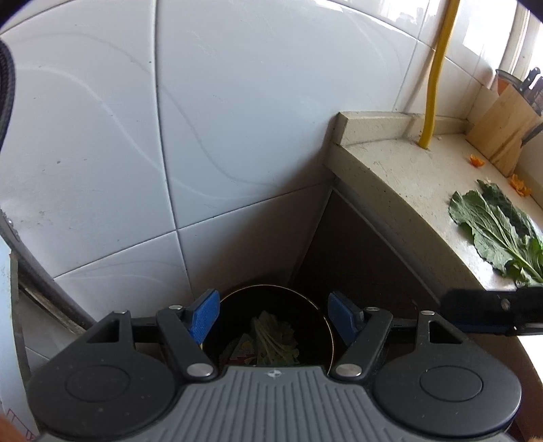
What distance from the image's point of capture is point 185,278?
0.347 meters

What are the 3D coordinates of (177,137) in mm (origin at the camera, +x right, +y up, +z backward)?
(-80, 85, -196)

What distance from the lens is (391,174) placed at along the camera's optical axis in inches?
10.76

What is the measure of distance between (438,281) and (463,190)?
15.7 cm

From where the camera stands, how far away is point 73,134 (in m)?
0.136

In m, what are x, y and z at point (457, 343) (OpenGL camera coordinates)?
(0.069, -0.039, -0.071)

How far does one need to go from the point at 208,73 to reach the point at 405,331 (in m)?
0.210

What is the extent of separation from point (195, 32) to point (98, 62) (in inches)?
2.82

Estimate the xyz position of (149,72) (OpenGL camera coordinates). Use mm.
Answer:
(-88, 118, -140)

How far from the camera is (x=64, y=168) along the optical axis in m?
0.148

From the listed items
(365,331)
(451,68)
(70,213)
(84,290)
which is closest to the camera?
(365,331)

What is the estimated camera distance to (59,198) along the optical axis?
0.528 feet

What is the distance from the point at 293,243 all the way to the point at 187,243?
0.204 meters

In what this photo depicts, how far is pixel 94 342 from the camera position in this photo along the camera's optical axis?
7.3cm

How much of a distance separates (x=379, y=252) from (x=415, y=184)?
0.105m

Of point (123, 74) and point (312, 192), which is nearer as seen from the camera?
point (123, 74)

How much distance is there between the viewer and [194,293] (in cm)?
39.1

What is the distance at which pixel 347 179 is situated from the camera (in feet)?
1.005

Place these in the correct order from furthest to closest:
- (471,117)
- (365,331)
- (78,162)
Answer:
(471,117) → (78,162) → (365,331)

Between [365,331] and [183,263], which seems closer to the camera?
[365,331]

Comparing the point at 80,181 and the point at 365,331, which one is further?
the point at 80,181

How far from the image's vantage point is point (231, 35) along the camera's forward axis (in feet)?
0.487

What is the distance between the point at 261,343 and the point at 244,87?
44.2 centimetres
